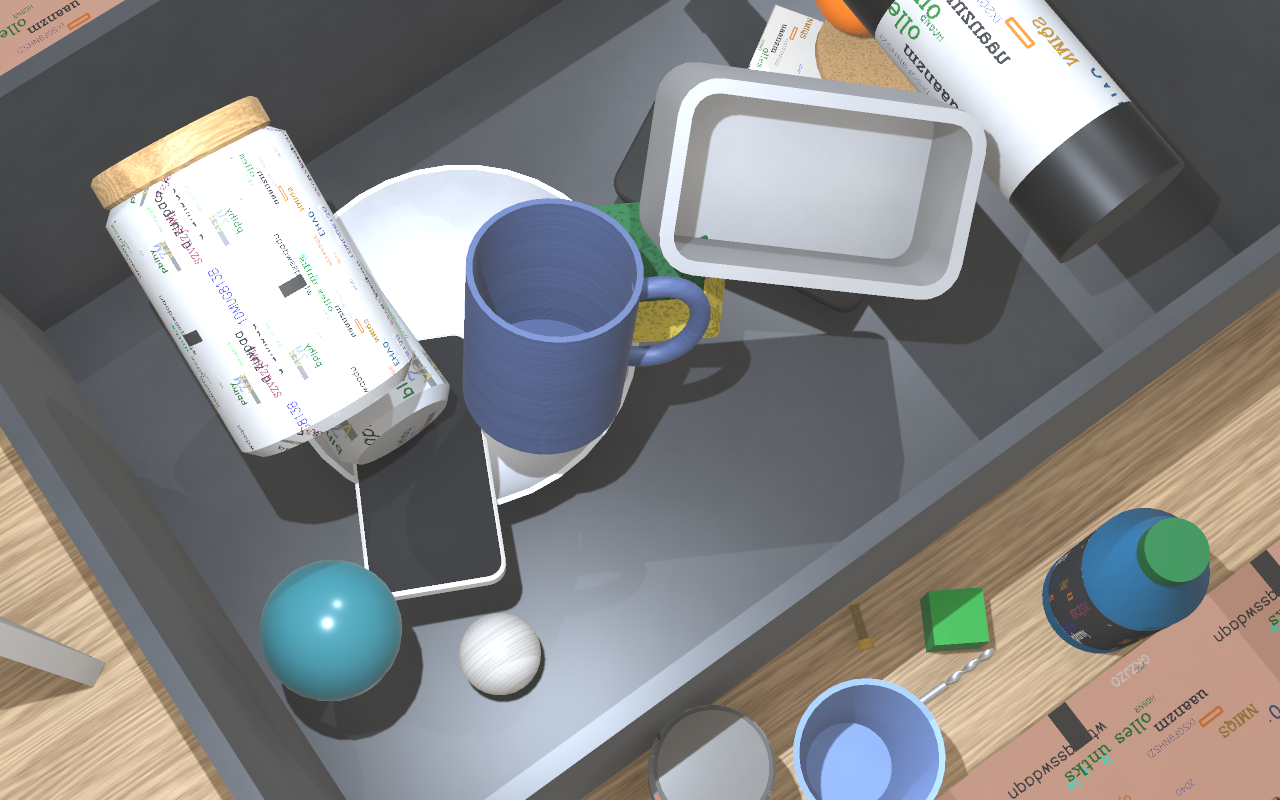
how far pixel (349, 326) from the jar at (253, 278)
4.6 centimeters.
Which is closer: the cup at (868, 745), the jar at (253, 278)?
The jar.
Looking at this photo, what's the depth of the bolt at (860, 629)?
88.5 centimeters.
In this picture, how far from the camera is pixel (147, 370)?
93.1 centimeters.
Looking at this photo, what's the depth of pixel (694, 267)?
76.5 centimeters.
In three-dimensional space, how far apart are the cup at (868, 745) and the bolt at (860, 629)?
6.1 centimeters.
